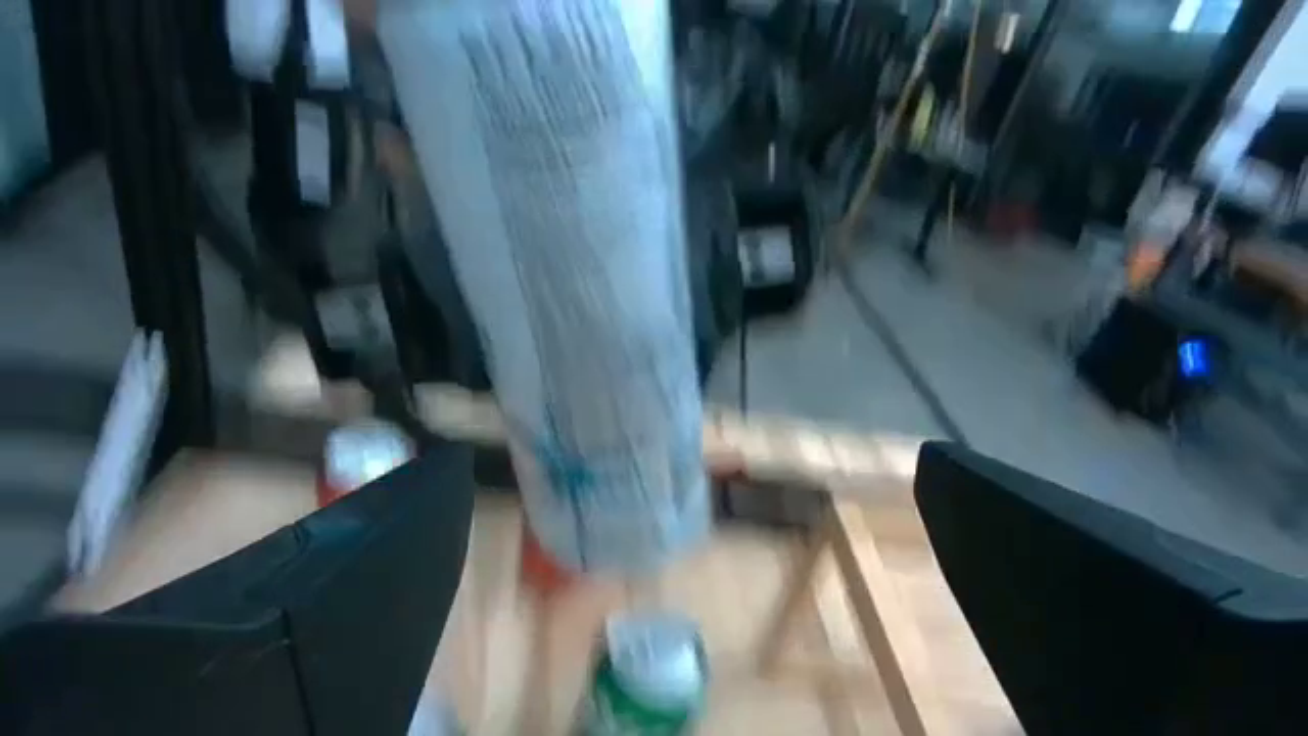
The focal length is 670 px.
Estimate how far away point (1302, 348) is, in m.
2.873
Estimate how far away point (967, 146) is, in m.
4.314
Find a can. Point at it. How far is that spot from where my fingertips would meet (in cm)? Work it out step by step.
Where the fingertips would meet: at (714, 476), depth ≈ 10.9 cm
Can: at (646, 696), depth ≈ 32.6 cm
Ahead = object depth − fingertip depth = 32.6 − 10.9 = 21.7 cm
Right of the fingertips ≈ -1.2 cm
Down from the fingertips ≈ 14.6 cm
Straight-line distance = √(ahead² + right² + down²) = √(21.7² + (-1.2)² + 14.6²) = 26.2 cm
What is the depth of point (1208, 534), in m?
2.337
